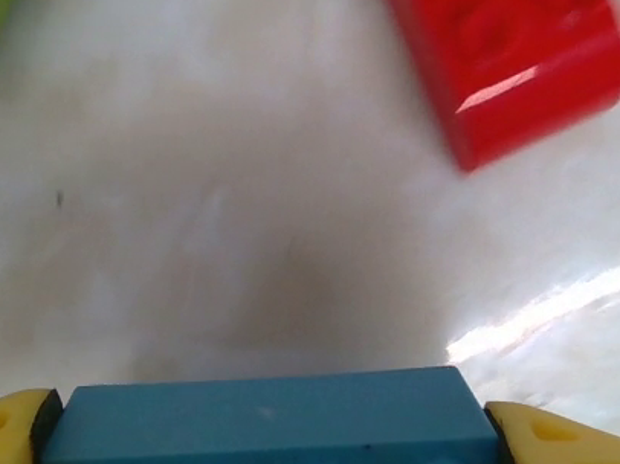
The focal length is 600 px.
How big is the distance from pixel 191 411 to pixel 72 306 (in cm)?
5.4

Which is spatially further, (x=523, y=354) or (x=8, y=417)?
(x=523, y=354)

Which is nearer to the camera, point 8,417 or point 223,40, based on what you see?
point 8,417

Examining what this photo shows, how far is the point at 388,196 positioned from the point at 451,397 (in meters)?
0.049

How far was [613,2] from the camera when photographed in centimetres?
10.3

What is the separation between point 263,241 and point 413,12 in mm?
53

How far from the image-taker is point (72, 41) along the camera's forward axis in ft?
0.383

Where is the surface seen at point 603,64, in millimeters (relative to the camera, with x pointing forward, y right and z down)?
(106, 51, -29)

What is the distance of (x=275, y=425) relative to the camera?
81 millimetres

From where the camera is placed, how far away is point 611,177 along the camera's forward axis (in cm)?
12.8

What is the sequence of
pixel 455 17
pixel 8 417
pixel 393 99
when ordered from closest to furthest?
pixel 8 417
pixel 455 17
pixel 393 99

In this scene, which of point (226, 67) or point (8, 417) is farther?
point (226, 67)

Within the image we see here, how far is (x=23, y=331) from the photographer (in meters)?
0.125

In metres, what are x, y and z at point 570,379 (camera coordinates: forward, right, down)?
(0.134, 0.056, 0.032)

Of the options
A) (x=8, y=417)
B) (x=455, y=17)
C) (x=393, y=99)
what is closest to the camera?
(x=8, y=417)

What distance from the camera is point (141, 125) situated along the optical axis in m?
0.120

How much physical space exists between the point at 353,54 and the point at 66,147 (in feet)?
0.202

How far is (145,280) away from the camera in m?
0.125

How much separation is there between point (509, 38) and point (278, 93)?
0.145ft

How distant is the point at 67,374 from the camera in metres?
0.127

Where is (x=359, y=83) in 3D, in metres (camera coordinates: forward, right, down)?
(0.122, 0.010, -0.030)

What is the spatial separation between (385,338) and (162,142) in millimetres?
62

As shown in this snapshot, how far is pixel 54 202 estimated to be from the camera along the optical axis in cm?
12.1
